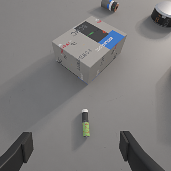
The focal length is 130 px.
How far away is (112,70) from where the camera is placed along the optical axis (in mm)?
282

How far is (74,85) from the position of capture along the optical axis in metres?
0.258

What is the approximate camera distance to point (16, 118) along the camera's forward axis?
218 millimetres

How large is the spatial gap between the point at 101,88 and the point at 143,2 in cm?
38.7

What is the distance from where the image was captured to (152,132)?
0.711ft

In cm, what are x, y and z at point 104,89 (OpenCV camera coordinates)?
(3.9, 0.8, 25.6)

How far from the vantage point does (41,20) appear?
367 millimetres

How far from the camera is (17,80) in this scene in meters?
0.257

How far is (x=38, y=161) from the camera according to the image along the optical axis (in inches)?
7.38

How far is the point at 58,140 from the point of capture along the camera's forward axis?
20.3 centimetres

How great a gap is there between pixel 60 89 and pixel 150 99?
0.581 feet

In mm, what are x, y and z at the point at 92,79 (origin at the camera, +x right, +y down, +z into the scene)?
(15, -12, 264)

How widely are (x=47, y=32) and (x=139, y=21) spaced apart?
27.0 cm

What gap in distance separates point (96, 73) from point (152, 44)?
0.604ft

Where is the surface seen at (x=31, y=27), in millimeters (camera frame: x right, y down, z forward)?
(-147, -160, 349)

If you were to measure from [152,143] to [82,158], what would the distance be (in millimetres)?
114

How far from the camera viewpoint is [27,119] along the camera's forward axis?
8.61 inches
